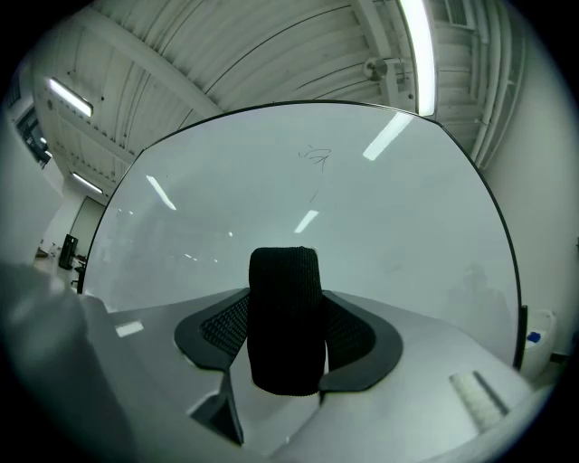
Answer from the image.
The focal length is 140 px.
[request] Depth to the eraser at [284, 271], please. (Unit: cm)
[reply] 9 cm
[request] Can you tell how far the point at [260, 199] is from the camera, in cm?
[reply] 16 cm
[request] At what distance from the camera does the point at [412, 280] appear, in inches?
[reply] 4 in
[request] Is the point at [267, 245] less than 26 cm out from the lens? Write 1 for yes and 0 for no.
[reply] 1
